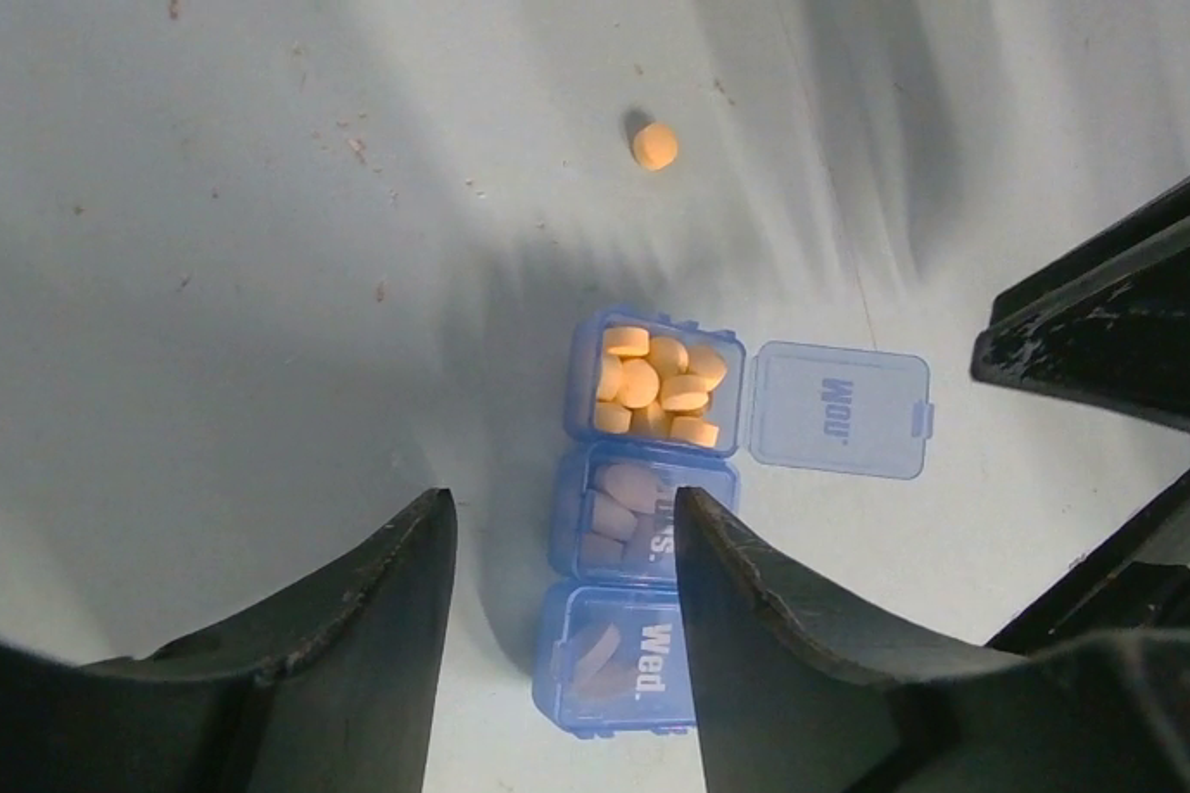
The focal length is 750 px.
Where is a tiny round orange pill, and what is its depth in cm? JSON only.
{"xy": [653, 145], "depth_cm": 17.7}
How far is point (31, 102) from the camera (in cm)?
12.4
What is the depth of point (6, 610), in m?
0.120
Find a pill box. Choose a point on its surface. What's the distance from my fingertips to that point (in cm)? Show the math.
Where the fingertips would meet: pixel (562, 510), depth ≈ 14.9 cm
Pill box: pixel (612, 686), depth ≈ 15.0 cm
Ahead = object depth - fingertip depth = 15.0 - 14.9 = 0.1 cm
Right of the fingertips ≈ 1.0 cm
Down from the fingertips ≈ 3.6 cm
Distance = sqrt(ahead^2 + right^2 + down^2) = sqrt(0.1^2 + 1.0^2 + 3.6^2) = 3.7 cm
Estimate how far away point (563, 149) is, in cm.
17.1
